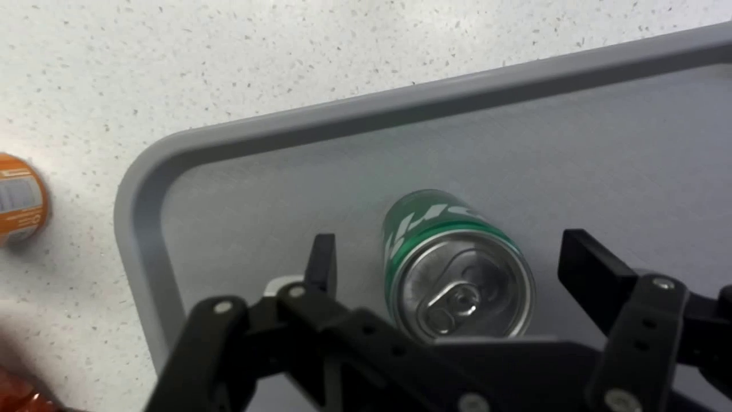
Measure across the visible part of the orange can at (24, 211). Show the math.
Physical span ≈ 4.6 cm
Endpoints: (24, 161), (24, 239)
Span in pixels = 239 − 161 = 78 px
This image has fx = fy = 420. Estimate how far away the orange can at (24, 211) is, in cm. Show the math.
Distance = focal length × physical span / span in pixels = 420 × 4.6 / 78 = 24.8 cm
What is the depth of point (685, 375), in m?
0.277
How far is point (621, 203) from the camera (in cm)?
26.3
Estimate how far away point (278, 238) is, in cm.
26.6
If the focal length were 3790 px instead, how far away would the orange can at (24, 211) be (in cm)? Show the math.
Distance = focal length × physical span / span in pixels = 3790 × 4.6 / 78 = 223.5 cm
